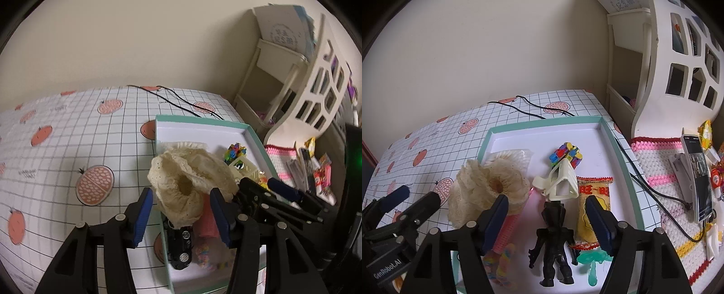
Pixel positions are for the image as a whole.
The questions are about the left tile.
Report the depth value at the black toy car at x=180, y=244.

12.6 cm

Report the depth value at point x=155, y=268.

12.8 cm

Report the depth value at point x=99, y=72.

34.4 cm

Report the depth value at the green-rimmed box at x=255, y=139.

29.3 cm

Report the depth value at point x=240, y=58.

40.0 cm

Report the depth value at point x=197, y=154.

15.0 cm

